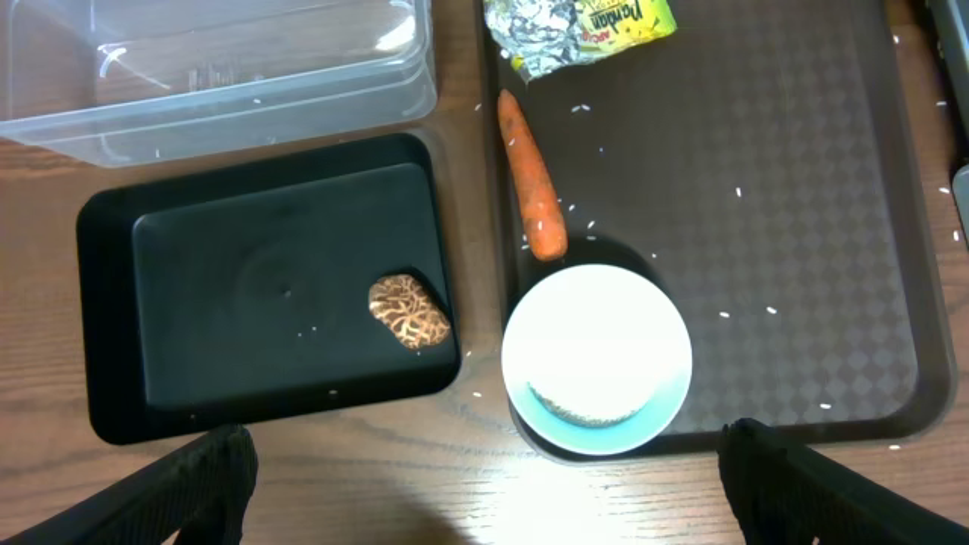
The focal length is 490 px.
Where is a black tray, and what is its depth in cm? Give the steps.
Position in the image: (233, 256)
Edges: (83, 318), (443, 259)
Apparent size = √((443 - 83)² + (318 - 259)²) = 365 px
Actual size ≈ 26.8 cm
Distance = focal length · actual size / apparent size = 490 · 26.8 / 365 = 36.0 cm
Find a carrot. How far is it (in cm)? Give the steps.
Position in the image: (542, 220)
Edges: (514, 96), (552, 259)
Apparent size = √((552 - 514)² + (259 - 96)²) = 167 px
Actual size ≈ 12.8 cm
Distance = focal length · actual size / apparent size = 490 · 12.8 / 167 = 37.6 cm
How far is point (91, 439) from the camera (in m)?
0.384
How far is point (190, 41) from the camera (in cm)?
41.4
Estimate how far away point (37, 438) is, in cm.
38.8
